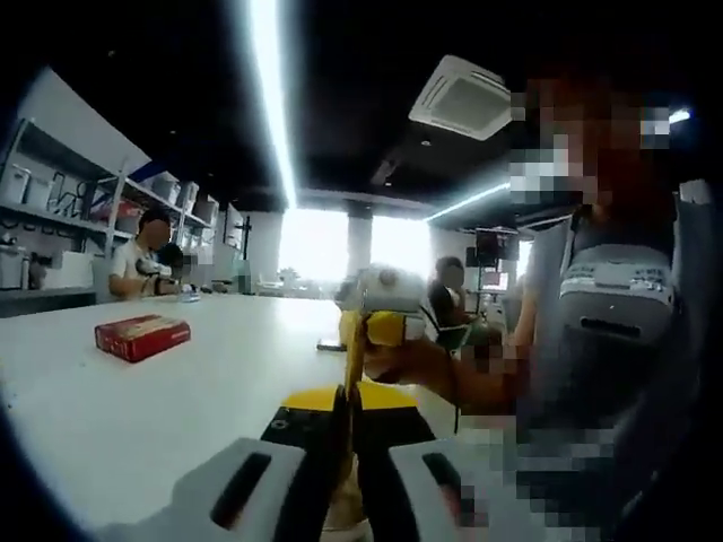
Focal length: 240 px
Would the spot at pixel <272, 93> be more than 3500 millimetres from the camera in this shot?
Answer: no
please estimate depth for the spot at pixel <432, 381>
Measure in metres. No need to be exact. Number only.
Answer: 0.29
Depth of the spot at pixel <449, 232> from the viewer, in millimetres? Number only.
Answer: 5235
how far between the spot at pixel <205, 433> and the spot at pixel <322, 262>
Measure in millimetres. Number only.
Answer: 4718
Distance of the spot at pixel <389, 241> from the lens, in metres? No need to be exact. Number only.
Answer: 5.07
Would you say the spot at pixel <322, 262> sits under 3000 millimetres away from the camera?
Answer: no
